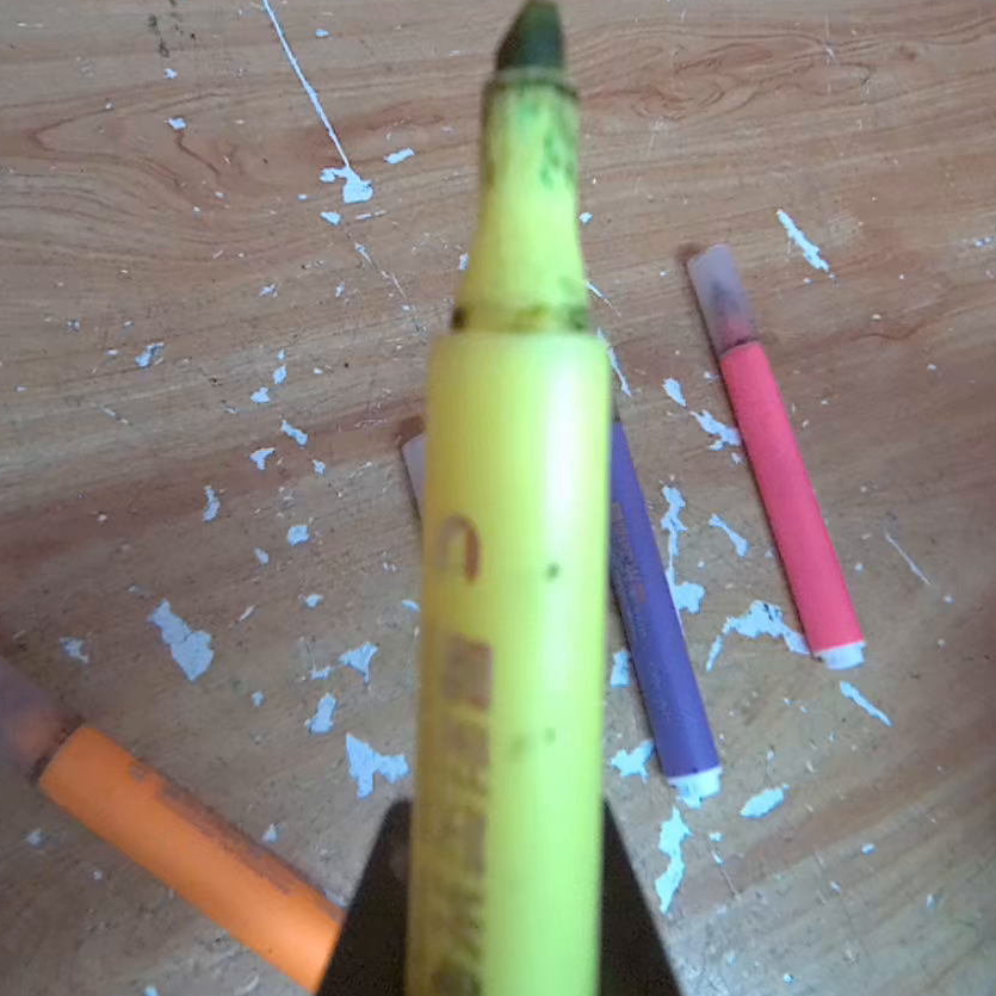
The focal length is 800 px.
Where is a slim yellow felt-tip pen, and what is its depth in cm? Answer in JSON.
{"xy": [502, 946], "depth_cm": 5.7}
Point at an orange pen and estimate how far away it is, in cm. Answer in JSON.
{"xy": [216, 867], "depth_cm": 17.7}
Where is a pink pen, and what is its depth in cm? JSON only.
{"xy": [781, 475], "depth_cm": 25.7}
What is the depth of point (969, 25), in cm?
39.7
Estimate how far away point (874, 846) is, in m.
0.23
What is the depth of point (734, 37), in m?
0.34
